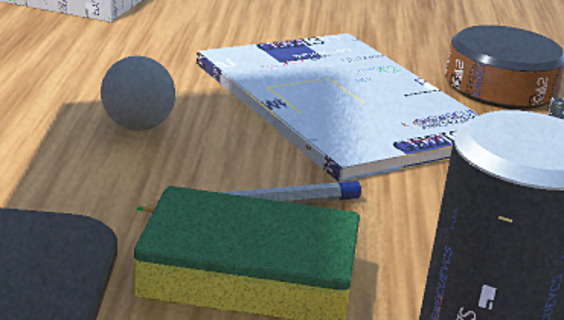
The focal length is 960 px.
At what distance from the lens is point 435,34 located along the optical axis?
2.692ft

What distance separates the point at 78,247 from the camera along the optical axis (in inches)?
18.32

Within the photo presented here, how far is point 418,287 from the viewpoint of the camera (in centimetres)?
47.6

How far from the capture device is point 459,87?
2.300ft

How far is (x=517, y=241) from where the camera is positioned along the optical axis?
0.309 m
